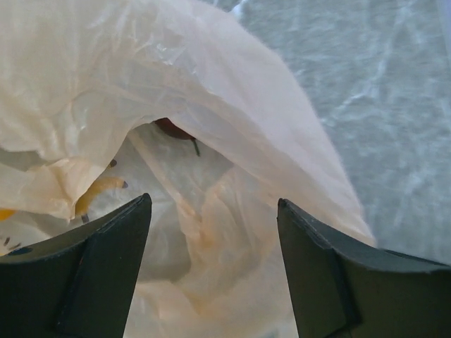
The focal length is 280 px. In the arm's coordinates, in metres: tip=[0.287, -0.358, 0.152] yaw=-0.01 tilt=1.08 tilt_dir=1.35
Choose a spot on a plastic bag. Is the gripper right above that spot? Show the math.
Plastic bag: pixel (93, 70)
Where the gripper would land: (170, 208)
Offset right in the picture ~ -0.075 m
Offset up in the picture ~ 0.110 m
Picture right, in the arm's axes = (cos(yaw), sin(yaw)) = (cos(-0.01), sin(-0.01)) = (1.000, -0.010)
Picture up, in the arm's axes = (-sin(yaw), cos(yaw)) = (0.010, 1.000)
Move = offset right * picture right + offset up * picture up = -0.075 * (1.000, -0.010) + 0.110 * (0.010, 1.000) = (-0.074, 0.111) m
New position = tip + move = (0.287, -0.358) + (-0.074, 0.111) = (0.213, -0.247) m
Distance to move = sqrt((-0.074)**2 + 0.111**2) = 0.133 m
Lined up (within 0.02 m)? 0.133 >= 0.02, so no
